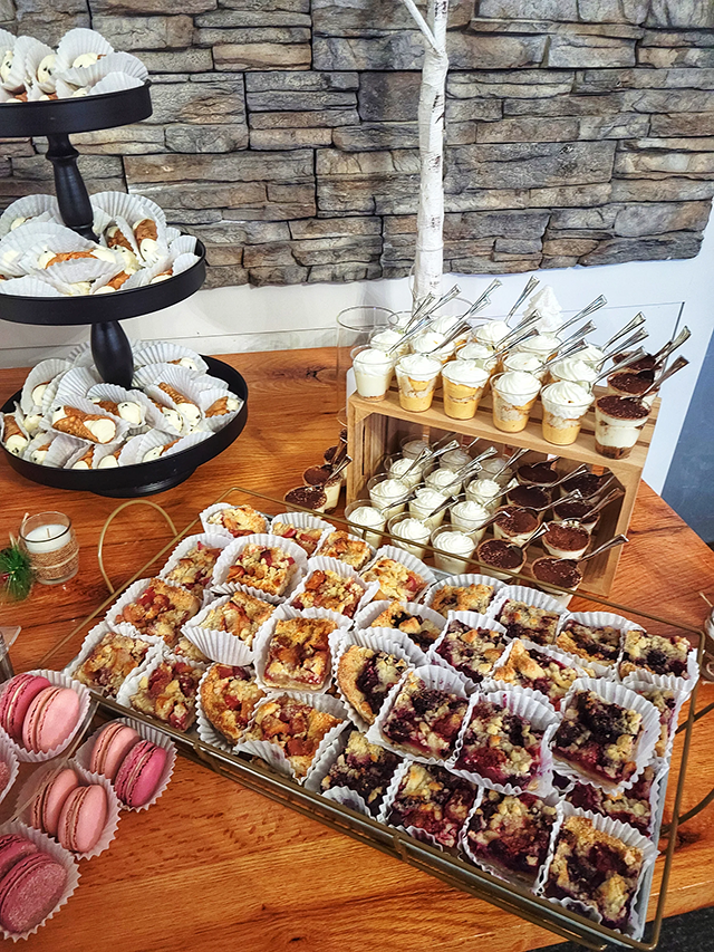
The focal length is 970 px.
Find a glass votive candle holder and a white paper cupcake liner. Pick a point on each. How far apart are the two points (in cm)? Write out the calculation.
Glass votive candle holder: pixel (50, 547), depth ≈ 80.2 cm
White paper cupcake liner: pixel (643, 742), depth ≈ 62.8 cm
Difference across the image ≈ 45.1 cm
Depth difference = 80.2 - 62.8 = 17.4 cm
Distance = √(difference across the image² + depth difference²) = √(45.1² + 17.4²) = 48.3 cm
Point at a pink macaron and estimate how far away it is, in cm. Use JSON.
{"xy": [83, 818], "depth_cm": 60.5}
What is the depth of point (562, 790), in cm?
62.1
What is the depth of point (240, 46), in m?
0.971
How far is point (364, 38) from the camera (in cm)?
98.4
